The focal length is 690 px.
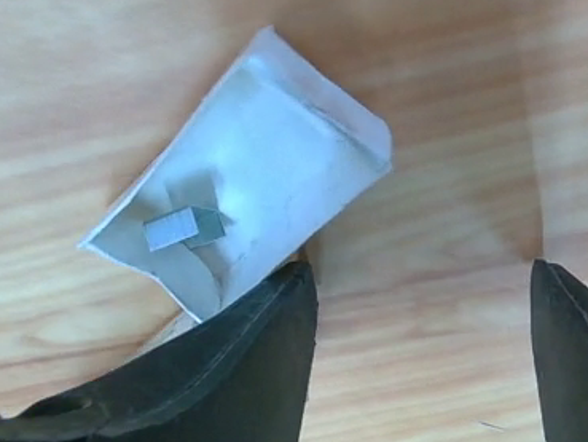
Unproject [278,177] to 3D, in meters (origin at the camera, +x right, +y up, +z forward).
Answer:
(-0.002, 0.008, 0.137)

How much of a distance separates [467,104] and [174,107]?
0.06m

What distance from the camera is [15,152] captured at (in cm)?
14.1

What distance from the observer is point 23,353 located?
0.566 ft

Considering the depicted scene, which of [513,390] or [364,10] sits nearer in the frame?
[364,10]

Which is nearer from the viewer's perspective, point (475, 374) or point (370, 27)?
point (370, 27)

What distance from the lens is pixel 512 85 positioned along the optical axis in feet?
0.41

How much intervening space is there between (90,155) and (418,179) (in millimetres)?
64

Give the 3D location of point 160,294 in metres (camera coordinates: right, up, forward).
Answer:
(-0.028, -0.016, 0.159)

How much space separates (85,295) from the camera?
0.16 m

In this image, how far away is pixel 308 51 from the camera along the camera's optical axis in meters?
0.12

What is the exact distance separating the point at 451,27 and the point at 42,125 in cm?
7.8

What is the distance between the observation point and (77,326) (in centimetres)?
16.7

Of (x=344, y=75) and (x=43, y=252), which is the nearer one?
(x=344, y=75)

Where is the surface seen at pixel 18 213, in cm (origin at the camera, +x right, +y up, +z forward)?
(-5.4, 0.2, 14.9)

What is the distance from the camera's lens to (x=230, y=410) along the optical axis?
3.61 inches

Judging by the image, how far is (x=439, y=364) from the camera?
0.17 m

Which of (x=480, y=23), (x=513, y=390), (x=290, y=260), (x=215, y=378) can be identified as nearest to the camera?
(x=215, y=378)

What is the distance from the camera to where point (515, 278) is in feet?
0.49

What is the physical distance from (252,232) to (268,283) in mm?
16

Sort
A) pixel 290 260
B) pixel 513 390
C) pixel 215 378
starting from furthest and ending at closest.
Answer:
pixel 513 390
pixel 290 260
pixel 215 378

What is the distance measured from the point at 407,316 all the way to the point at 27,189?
84 mm

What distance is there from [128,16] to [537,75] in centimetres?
7.4
